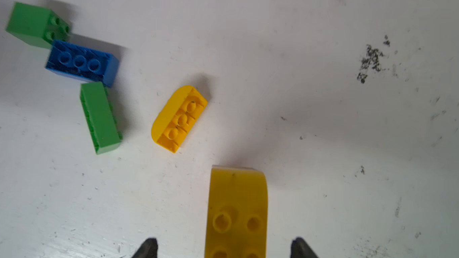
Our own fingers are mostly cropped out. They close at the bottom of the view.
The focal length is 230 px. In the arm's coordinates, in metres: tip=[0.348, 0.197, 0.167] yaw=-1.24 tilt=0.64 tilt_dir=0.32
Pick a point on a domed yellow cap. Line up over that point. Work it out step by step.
Domed yellow cap: at (235, 233)
Spot straight below the gripper: (225, 237)
Gap right in the image: about 0.006 m
Gap up in the image: about 0.002 m
Image right, in the arm's axes = (cos(yaw), sin(yaw)) = (cos(-1.24), sin(-1.24)) = (0.325, -0.946)
Image up, in the arm's axes = (-sin(yaw), cos(yaw)) = (0.946, 0.325)
Move = gap right * image right + gap up * image up = 0.006 * (0.325, -0.946) + 0.002 * (0.946, 0.325) = (0.004, -0.005) m
New position = tip + move = (0.348, 0.197) + (0.004, -0.005) = (0.352, 0.192) m
Distance to move = sqrt(0.004^2 + (-0.005)^2) = 0.006 m
Lined up to begin with (within 0.02 m)? 0.006 < 0.02, so yes
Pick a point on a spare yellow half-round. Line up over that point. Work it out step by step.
Spare yellow half-round: at (179, 119)
Spot straight below the gripper: (225, 237)
Gap right in the image: about -0.047 m
Gap up in the image: about 0.076 m
Image right, in the arm's axes = (cos(yaw), sin(yaw)) = (cos(-1.24), sin(-1.24)) = (0.325, -0.946)
Image up, in the arm's axes = (-sin(yaw), cos(yaw)) = (0.946, 0.325)
Move = gap right * image right + gap up * image up = -0.047 * (0.325, -0.946) + 0.076 * (0.946, 0.325) = (0.057, 0.069) m
New position = tip + move = (0.348, 0.197) + (0.057, 0.069) = (0.405, 0.266) m
Distance to move = sqrt(0.057^2 + 0.069^2) = 0.089 m
Lined up to begin with (within 0.02 m)? 0.089 >= 0.02, so no
